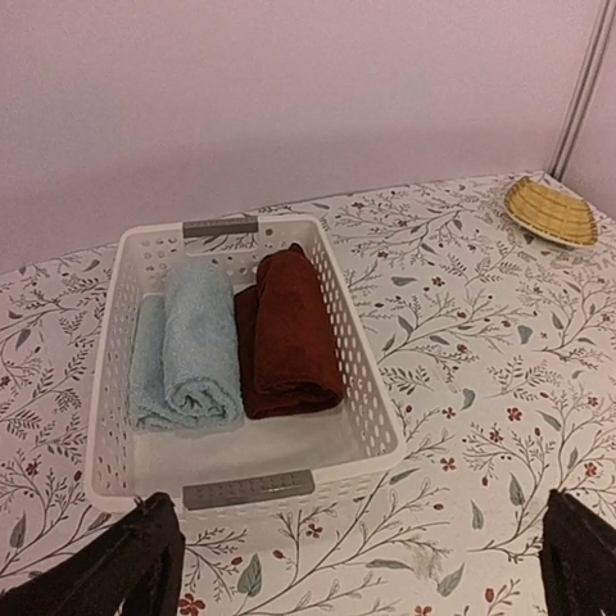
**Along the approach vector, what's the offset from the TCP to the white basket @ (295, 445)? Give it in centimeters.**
20.2

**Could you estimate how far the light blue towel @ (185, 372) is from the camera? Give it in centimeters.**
30.7

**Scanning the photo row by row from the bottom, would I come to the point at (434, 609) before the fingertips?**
yes

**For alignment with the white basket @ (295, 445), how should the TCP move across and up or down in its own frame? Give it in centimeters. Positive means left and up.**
[5.4, -17.3]

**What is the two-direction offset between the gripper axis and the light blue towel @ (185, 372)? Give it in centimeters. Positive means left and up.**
[13.1, -9.3]

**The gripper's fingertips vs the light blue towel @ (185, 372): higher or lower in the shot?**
lower

